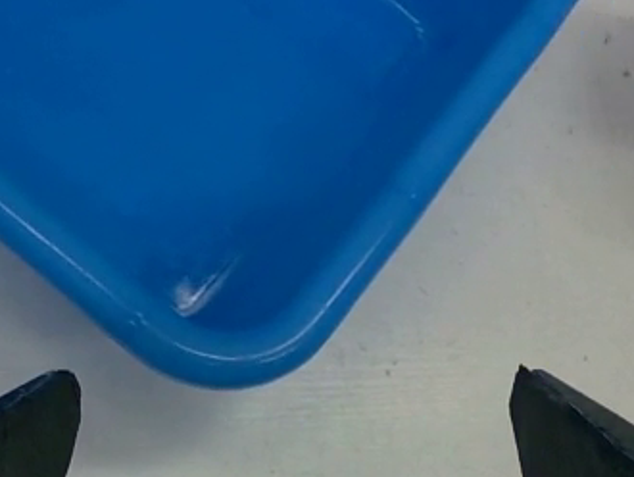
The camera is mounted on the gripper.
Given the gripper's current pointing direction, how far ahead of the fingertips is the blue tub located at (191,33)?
27.9 centimeters
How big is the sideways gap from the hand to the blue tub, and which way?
7.4 centimeters to the left
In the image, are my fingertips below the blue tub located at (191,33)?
yes
